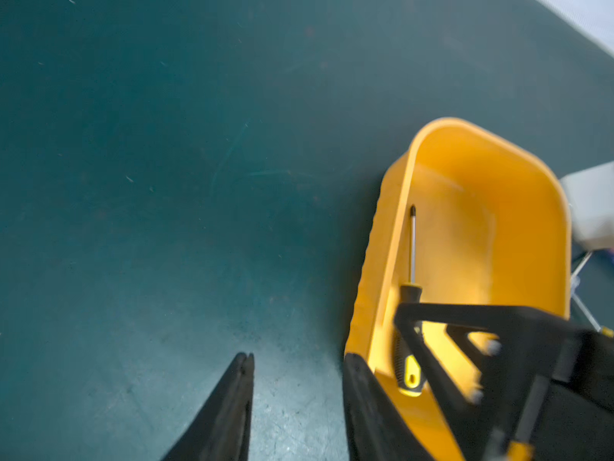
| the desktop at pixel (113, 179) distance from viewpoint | 19.9 cm. |
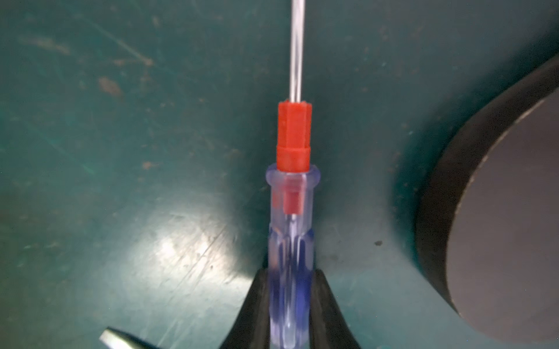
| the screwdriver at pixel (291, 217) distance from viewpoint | 7.5 cm. |
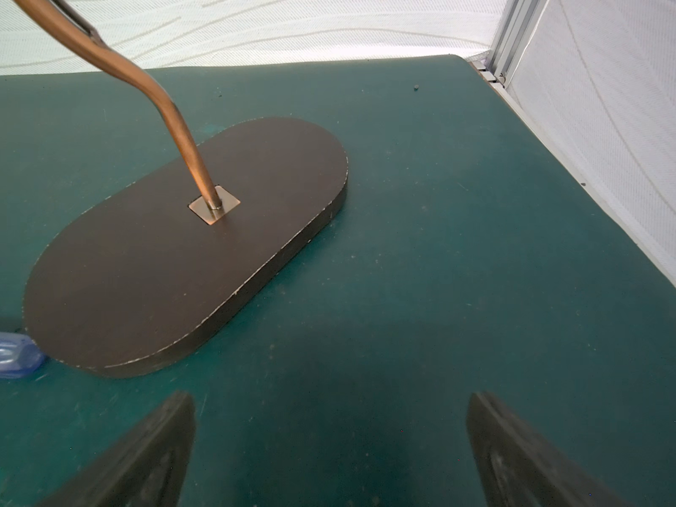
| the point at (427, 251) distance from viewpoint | 21.2 cm. |
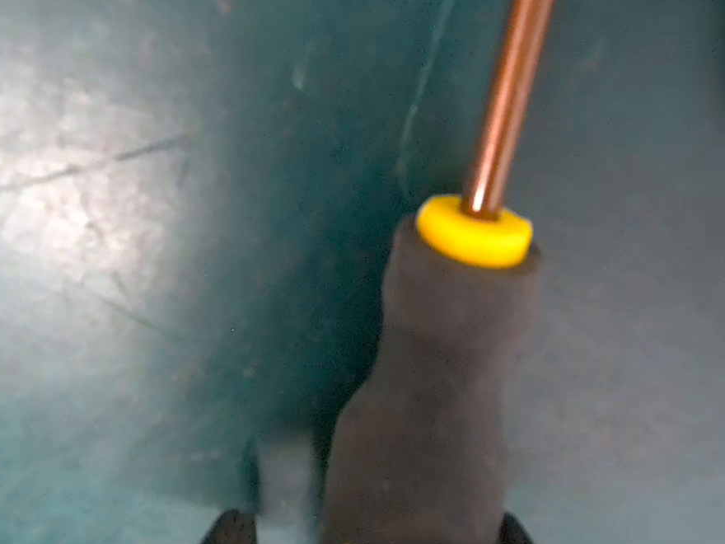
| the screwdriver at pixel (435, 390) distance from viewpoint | 7.6 cm. |
